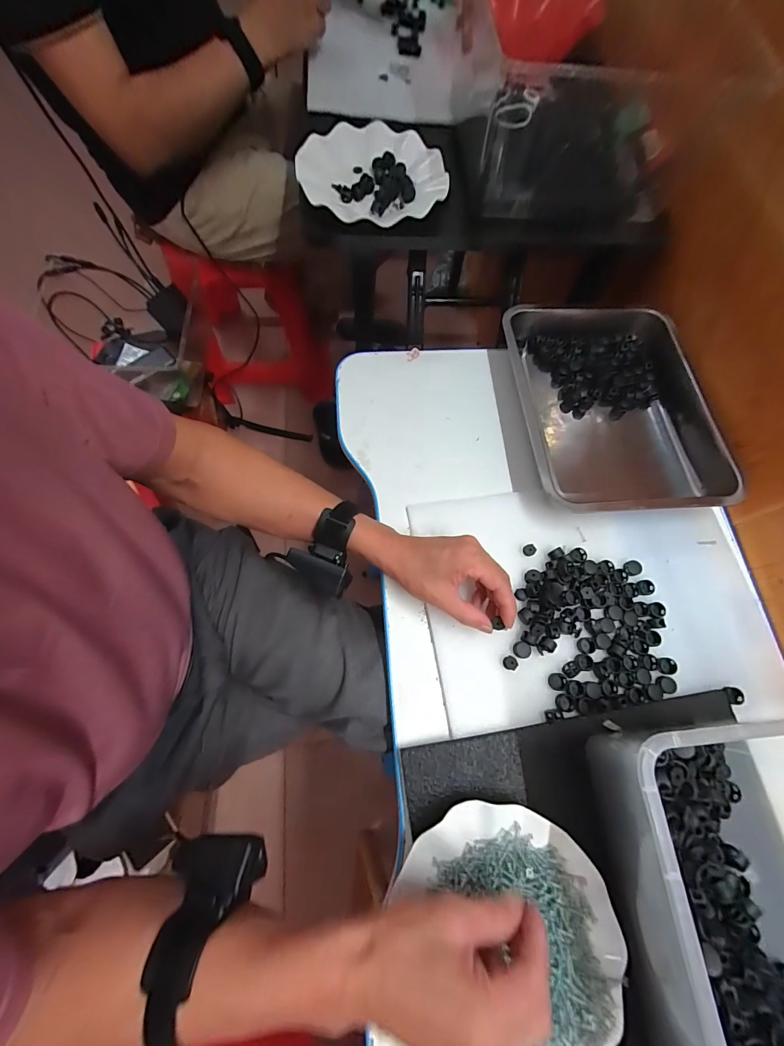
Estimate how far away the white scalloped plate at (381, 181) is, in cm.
48.4
